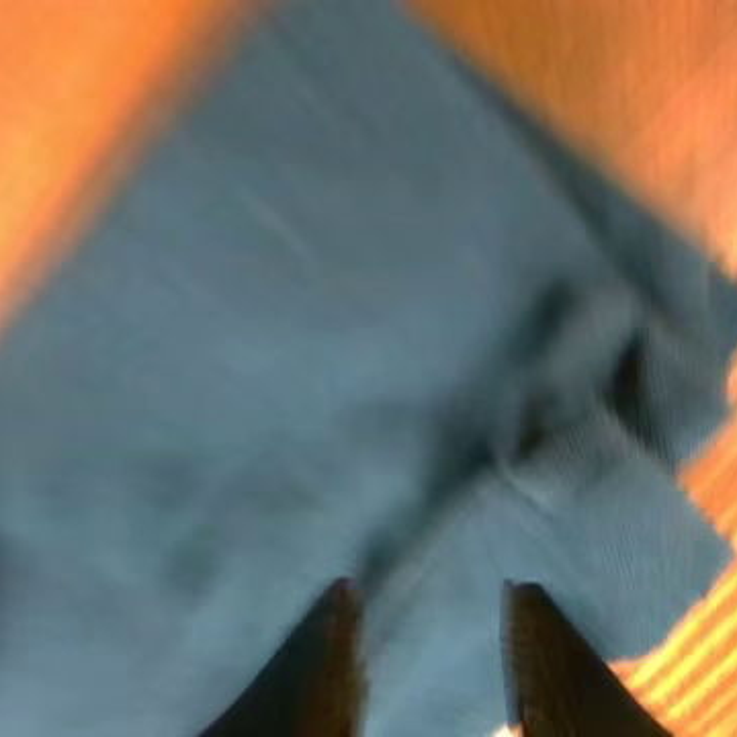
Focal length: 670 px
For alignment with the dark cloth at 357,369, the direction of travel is left.
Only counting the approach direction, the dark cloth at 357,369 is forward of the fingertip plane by 77 mm.
